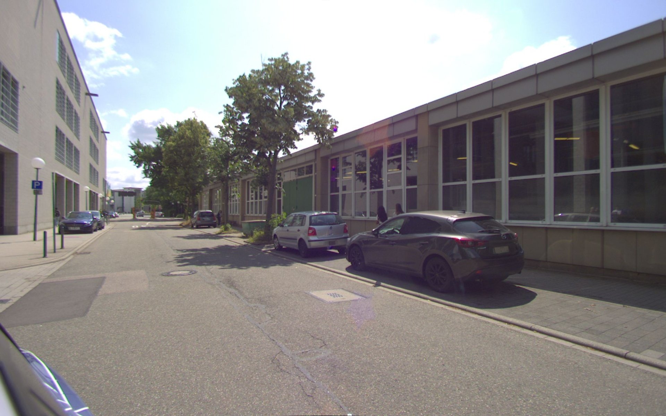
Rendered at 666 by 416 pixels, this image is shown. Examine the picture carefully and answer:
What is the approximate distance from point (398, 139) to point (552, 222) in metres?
6.34

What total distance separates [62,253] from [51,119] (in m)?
24.2

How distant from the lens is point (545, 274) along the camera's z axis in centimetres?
758

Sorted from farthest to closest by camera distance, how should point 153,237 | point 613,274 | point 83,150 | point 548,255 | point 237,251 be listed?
1. point 83,150
2. point 153,237
3. point 237,251
4. point 548,255
5. point 613,274

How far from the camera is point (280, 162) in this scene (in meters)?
18.7

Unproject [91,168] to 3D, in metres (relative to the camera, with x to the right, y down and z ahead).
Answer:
(-40.95, -6.42, 59.99)

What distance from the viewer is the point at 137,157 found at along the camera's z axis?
58.4m

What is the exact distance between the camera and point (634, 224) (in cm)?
705

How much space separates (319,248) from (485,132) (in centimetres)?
672

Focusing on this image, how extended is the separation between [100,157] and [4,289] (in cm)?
8177

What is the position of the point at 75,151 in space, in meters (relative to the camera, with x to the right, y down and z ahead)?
(-31.07, -6.63, 42.65)

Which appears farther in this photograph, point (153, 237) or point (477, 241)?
point (153, 237)

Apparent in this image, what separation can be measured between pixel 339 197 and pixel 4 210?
2525 centimetres

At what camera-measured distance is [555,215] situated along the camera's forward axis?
8.46m

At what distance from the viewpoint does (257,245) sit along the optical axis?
49.7 feet

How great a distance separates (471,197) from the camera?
10.5 m

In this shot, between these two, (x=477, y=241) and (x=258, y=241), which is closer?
(x=477, y=241)

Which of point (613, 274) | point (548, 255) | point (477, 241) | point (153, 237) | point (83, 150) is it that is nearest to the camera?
point (477, 241)

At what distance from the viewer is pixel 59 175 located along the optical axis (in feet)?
108

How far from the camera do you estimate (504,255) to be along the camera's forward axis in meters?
5.99

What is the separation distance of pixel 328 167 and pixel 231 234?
833cm

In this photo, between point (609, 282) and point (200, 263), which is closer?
point (609, 282)

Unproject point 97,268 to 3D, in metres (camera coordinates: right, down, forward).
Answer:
(-6.06, 1.59, 9.10)
